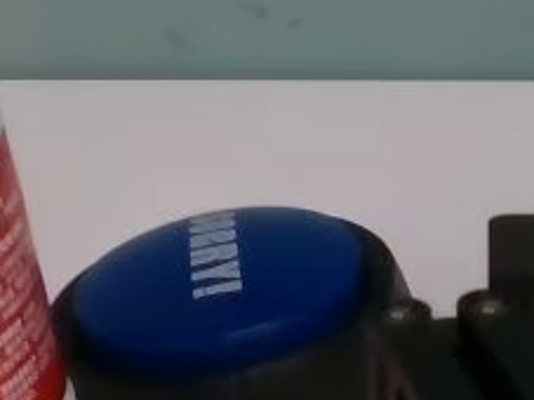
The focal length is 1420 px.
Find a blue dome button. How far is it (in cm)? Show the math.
Pixel: (224, 290)
Edge pixels: (72, 313), (364, 271)
Size in the image = √((364 − 72)² + (313 − 271)²) = 295 px
Actual size ≈ 6.3 cm
Distance = focal length × actual size ÷ size in the image = 1420 × 6.3 ÷ 295 = 30.3 cm
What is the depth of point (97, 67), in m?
0.572
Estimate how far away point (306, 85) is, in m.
0.537
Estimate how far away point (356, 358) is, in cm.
30.1
